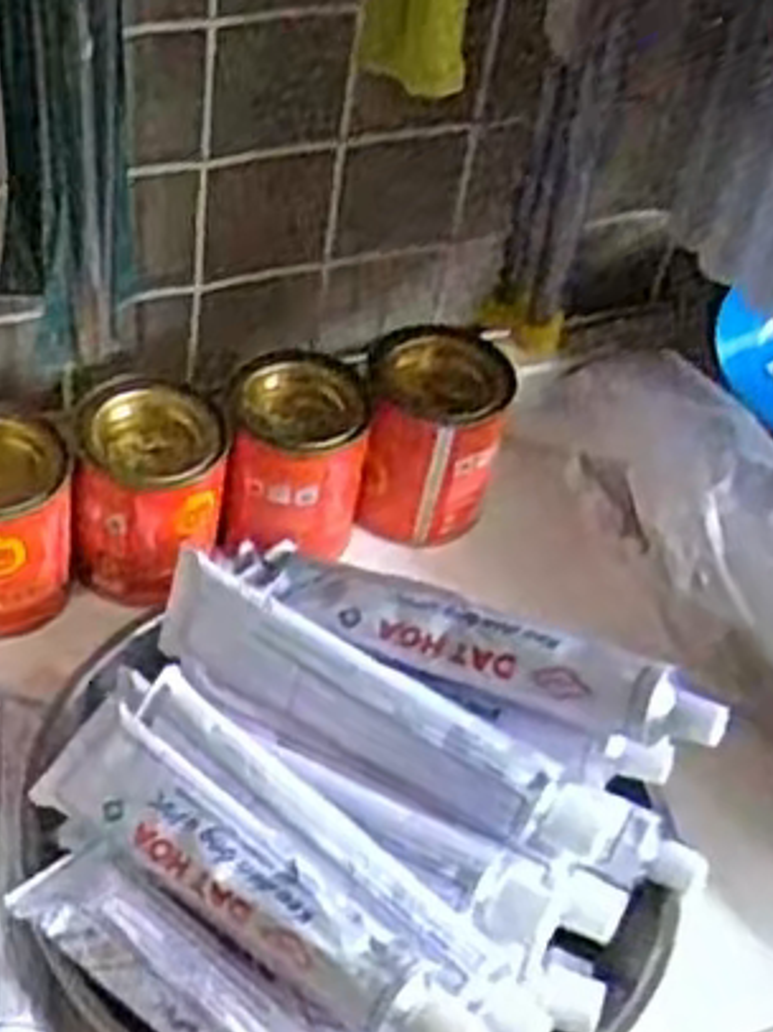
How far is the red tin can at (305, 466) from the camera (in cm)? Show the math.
Opposite edges: (302, 350), (302, 552)
Actual span ≈ 7.6 cm
Span in pixels = 552 − 350 = 202 px
Focal length ≈ 1480 px
Distance = focal length × actual span ÷ span in pixels = 1480 × 7.6 ÷ 202 = 55.7 cm
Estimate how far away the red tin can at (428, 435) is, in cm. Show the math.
Opposite edges: (437, 324), (437, 546)
Actual span ≈ 8.6 cm
Span in pixels = 546 − 324 = 222 px
Distance = focal length × actual span ÷ span in pixels = 1480 × 8.6 ÷ 222 = 57.3 cm
